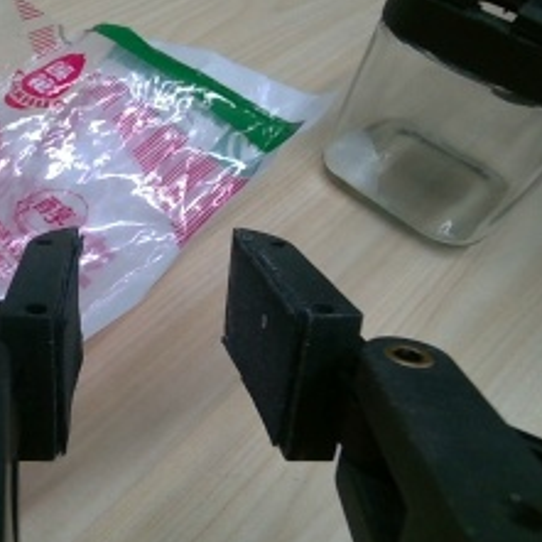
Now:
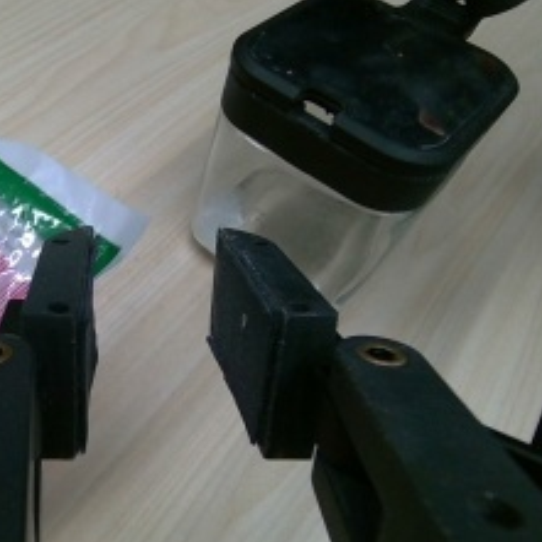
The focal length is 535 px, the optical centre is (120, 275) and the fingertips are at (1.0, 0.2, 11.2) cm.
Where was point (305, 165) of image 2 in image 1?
[475, 66]
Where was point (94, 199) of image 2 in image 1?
[268, 87]
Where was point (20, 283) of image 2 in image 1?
[199, 156]
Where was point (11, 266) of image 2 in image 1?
[187, 143]
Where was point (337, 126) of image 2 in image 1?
[522, 17]
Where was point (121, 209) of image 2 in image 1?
[297, 94]
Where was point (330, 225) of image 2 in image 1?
[478, 150]
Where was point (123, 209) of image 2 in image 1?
[299, 94]
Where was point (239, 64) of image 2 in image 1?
out of view
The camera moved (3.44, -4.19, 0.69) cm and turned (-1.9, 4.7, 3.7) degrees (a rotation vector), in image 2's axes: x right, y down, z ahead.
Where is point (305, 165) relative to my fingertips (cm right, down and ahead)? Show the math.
Match in image 1: (475, 66)
Lens distortion: small
Corrected for the turn = (475, 66) rotated by (1.9, -4.7, -3.7) degrees = (405, 35)
Disparity in y = 35 − 165 = -130 px
Pixels from centre = 35 − 275 = -240 px
Depth = (focal length × move down − pixels from centre × move ahead) / disparity = (535 × (-4.19) − (-240) × 0.69) / (-130) = (-2241.65 − (-165.6)) / (-130) = -2076.05 / (-130) = 16.0 cm
Right of the camera = (x − centre x) × depth / focal length = (305 − 120) × 16.0 / 535 = 5.5 cm
Down from the camera = (y − centre y) × depth / focal length = (165 − 275) × 16.0 / 535 = -3.3 cm
From the fingertips = (right, down, depth) − fingertips = (5.5, -3.3, 16.0) − (1.0, 0.2, 11.2) = (4.5, -3.5, 4.8) cm
Between the fingers? no
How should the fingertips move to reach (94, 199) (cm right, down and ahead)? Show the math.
Match in image 1: (268, 87)
Lens distortion: small
Corrected for the turn = (268, 87) rotated by (1.9, -4.7, -3.7) degrees = (210, 63)
Disparity in y = 63 − 199 = -136 px
Pixels from centre = 63 − 275 = -212 px
Depth = (focal length × move down − pixels from centre × move ahead) / disparity = (535 × (-4.19) − (-212) × 0.69) / (-136) = (-2241.65 − (-146.28)) / (-136) = -2095.37 / (-136) = 15.4 cm
Right of the camera = (x − centre x) × depth / focal length = (94 − 120) × 15.4 / 535 = -0.7 cm
Down from the camera = (y − centre y) × depth / focal length = (199 − 275) × 15.4 / 535 = -2.2 cm
From the fingertips = (right, down, depth) − fingertips = (-0.7, -2.2, 15.4) − (1.0, 0.2, 11.2) = (-1.7, -2.4, 4.2) cm
Between the fingers? no
